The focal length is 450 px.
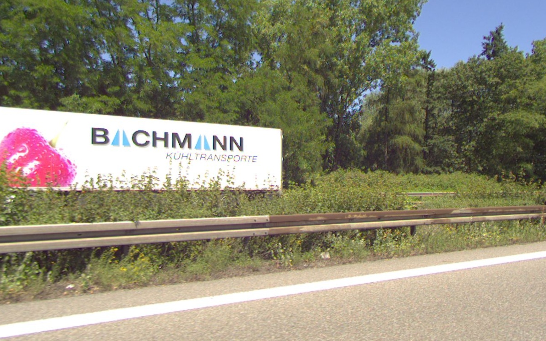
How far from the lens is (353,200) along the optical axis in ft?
29.9

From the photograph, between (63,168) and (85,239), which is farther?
(63,168)

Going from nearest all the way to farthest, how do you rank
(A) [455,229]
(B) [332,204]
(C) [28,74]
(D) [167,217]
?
(D) [167,217]
(B) [332,204]
(A) [455,229]
(C) [28,74]

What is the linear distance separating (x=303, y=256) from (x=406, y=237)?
2.42 meters

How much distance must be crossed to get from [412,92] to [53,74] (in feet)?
156

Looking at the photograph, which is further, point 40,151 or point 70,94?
point 70,94

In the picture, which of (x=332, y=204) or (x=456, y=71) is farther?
(x=456, y=71)

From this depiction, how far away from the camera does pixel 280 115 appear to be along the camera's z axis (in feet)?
118

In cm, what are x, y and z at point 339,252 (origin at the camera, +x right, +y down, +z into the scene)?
(112, 134, 781)

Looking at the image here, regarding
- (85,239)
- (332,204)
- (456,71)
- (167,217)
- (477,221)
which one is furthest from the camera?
(456,71)

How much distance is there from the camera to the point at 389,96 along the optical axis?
60817 mm

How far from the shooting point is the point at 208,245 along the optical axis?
6.43 meters

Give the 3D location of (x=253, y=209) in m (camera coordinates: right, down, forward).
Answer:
(-0.35, 0.64, 7.74)

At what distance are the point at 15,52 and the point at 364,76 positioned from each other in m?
40.2

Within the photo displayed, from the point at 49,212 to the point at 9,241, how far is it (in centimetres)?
74

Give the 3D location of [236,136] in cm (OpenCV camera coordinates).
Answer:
(-171, -151, 2094)

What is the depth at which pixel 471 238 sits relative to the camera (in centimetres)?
968

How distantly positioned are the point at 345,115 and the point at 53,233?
2188 inches

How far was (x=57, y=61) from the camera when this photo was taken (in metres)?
25.9

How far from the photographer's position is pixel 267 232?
7166 millimetres

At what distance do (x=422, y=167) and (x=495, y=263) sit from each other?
5352 cm

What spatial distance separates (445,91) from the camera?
6355cm

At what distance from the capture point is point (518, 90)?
191 ft
